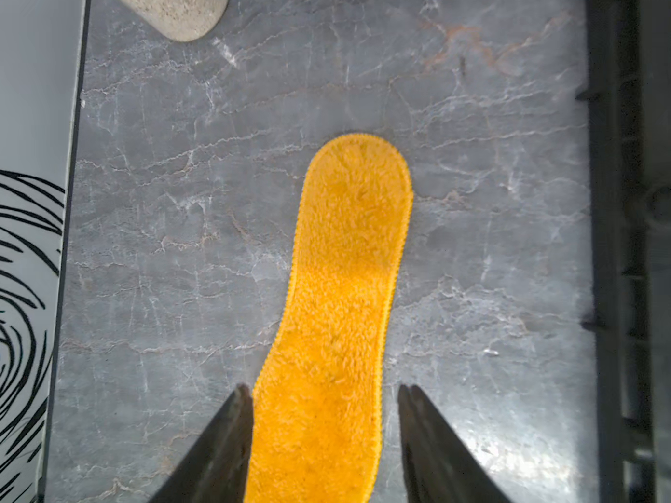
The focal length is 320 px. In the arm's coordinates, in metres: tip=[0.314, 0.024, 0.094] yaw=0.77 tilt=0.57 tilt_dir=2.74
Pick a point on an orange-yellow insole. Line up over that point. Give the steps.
Orange-yellow insole: at (341, 306)
Where the gripper would land: (362, 323)
Gap right in the picture ~ -0.012 m
Gap up in the picture ~ 0.008 m
Picture right, in the arm's axes = (cos(yaw), sin(yaw)) = (cos(0.77), sin(0.77)) = (0.718, 0.696)
Picture up, in the arm's axes = (-sin(yaw), cos(yaw)) = (-0.696, 0.718)
Move = gap right * picture right + gap up * picture up = -0.012 * (0.718, 0.696) + 0.008 * (-0.696, 0.718) = (-0.014, -0.003) m
Target = tip + move = (0.314, 0.024) + (-0.014, -0.003) = (0.300, 0.021) m
Distance to move = sqrt((-0.014)**2 + (-0.003)**2) = 0.014 m
Lined up already (within 0.02 m)? 0.014 < 0.02, so yes
